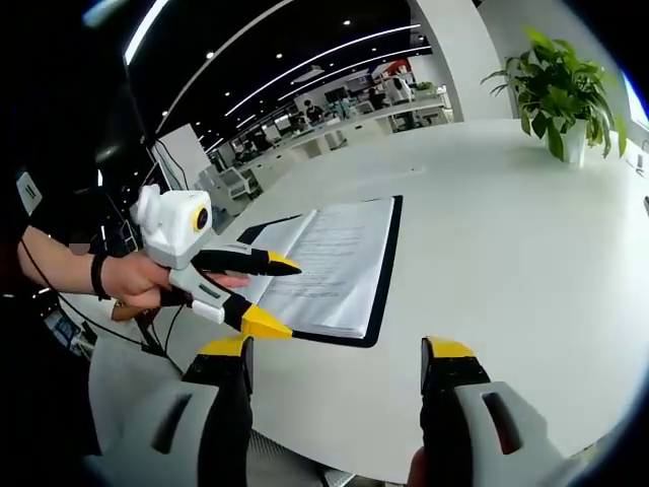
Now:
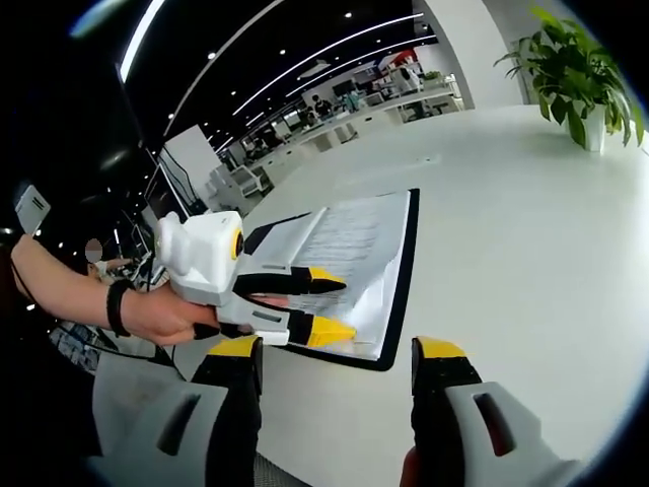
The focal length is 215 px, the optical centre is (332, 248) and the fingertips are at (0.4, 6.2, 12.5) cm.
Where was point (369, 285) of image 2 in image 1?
[355, 276]
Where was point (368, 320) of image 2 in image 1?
[355, 305]
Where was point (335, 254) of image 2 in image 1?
[324, 250]
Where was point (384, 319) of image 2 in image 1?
[369, 304]
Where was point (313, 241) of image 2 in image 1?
[305, 239]
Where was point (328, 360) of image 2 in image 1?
[317, 340]
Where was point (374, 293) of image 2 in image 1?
[360, 283]
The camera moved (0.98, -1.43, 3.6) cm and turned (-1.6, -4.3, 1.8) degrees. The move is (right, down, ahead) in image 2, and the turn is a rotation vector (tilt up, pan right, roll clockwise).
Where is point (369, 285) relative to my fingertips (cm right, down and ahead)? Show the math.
In image 1: (355, 276)
Lens distortion: small
Without the rotation = (355, 276) rotated by (1.6, 4.3, -1.8) degrees = (372, 269)
Disparity in y = 269 − 285 = -16 px
Pixels from centre = 269 − 248 = 21 px
Depth = (focal length × move down − pixels from centre × move ahead) ÷ disparity = (215 × (-1.43) − 21 × 3.6) ÷ (-16) = (-307.45 − 75.6) ÷ (-16) = -383.05 ÷ (-16) = 23.9 cm
Right of the camera = (x − centre x) × depth ÷ focal length = (369 − 332) × 23.9 ÷ 215 = 4.1 cm
Down from the camera = (y − centre y) × depth ÷ focal length = (285 − 248) × 23.9 ÷ 215 = 4.1 cm
Offset = (right, down, depth) − fingertips = (4.1, 4.1, 23.9) − (0.4, 6.2, 12.5) = (3.7, -2.1, 11.4) cm
Between the fingers? no
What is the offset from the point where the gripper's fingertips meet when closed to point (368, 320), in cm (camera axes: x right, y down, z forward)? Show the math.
In image 1: (355, 305)
Lens distortion: too large to triangulate
Estimated depth ≈ 20.4 cm
Right of the camera ≈ 3.6 cm
Down from the camera ≈ 7.2 cm
Offset = (right, down, depth) − fingertips = (3.6, 7.2, 20.4) − (0.4, 6.2, 12.5) = (3.2, 1.0, 7.9) cm
Between the fingers? no
